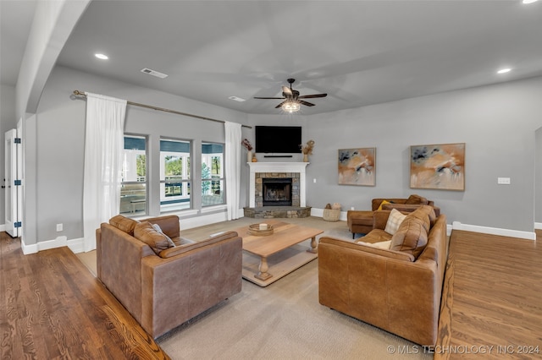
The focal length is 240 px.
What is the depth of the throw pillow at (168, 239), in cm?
267.4
